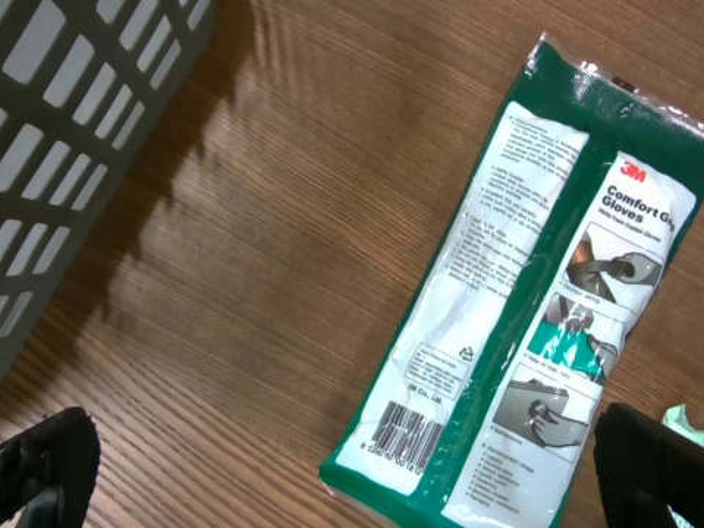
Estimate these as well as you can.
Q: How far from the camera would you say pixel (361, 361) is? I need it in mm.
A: 287
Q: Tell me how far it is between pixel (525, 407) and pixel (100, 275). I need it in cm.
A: 26.3
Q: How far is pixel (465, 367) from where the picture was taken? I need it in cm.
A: 27.7
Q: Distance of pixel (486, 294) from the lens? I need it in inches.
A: 11.0
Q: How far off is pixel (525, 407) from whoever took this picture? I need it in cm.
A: 27.7
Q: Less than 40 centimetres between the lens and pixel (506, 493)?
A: yep
